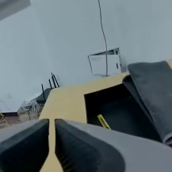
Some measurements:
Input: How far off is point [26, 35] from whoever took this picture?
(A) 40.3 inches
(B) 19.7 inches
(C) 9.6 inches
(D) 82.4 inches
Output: A
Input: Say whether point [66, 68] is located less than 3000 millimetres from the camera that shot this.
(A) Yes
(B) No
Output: A
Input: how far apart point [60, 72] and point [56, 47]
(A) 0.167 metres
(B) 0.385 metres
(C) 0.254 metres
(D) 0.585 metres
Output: C
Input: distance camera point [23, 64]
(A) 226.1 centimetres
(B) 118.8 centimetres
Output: B
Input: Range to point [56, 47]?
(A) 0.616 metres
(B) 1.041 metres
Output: B
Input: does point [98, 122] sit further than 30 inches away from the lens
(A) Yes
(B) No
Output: B
